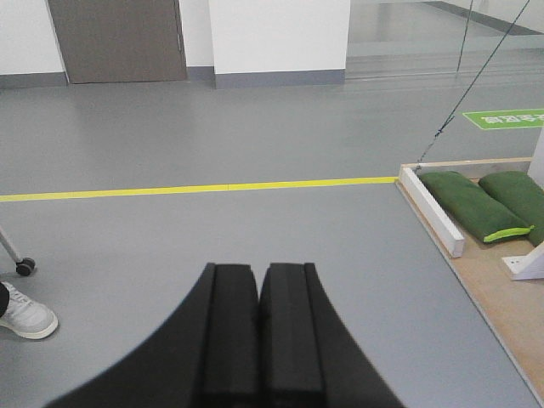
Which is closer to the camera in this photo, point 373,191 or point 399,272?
point 399,272

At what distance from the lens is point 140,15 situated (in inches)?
120.28

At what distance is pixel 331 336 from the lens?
0.101 metres

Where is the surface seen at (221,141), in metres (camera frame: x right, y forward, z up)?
(-0.219, 2.313, 0.243)

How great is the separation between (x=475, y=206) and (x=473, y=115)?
1218mm

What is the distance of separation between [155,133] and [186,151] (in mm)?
327

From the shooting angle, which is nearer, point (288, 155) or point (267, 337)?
point (267, 337)

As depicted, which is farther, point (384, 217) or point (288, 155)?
point (288, 155)

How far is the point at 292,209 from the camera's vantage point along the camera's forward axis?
1.720 meters

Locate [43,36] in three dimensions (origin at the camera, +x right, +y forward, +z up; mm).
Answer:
(-1584, 3094, 1085)

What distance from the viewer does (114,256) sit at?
1505 millimetres

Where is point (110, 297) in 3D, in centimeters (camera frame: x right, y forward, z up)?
(-47.4, 133.6, -35.2)

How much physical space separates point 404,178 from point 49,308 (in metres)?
1.415

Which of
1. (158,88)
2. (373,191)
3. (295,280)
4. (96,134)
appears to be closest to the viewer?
(295,280)

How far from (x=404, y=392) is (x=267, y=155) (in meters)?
1.329

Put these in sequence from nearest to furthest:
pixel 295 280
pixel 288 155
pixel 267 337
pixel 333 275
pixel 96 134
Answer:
pixel 267 337 → pixel 295 280 → pixel 333 275 → pixel 288 155 → pixel 96 134

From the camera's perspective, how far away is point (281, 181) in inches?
75.61

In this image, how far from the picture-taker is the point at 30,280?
1.413 meters

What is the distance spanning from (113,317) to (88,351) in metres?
0.123

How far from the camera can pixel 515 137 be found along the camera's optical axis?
2248 mm

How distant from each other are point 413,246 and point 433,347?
0.422m

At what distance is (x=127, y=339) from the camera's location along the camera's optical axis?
3.912ft

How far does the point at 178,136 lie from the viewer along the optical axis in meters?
2.392
